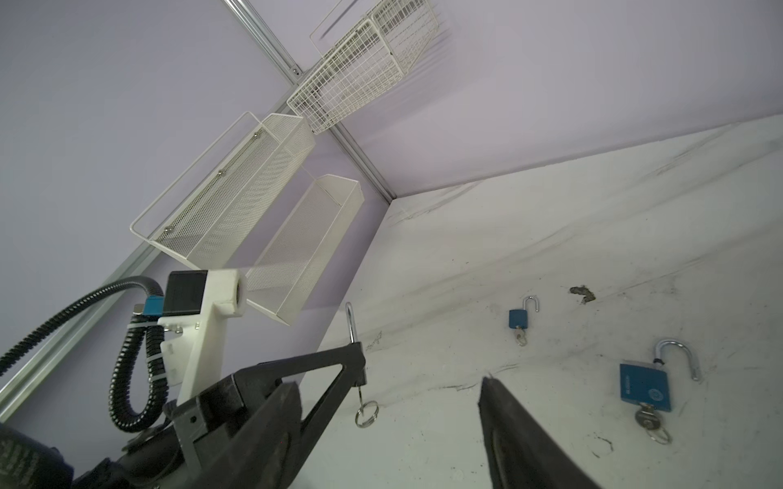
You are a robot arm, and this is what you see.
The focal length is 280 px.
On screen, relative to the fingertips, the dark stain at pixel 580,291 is higher.
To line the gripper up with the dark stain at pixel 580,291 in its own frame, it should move 10.9 inches to the right and 5.9 inches down.
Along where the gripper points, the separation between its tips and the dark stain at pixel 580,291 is 9.8 inches.
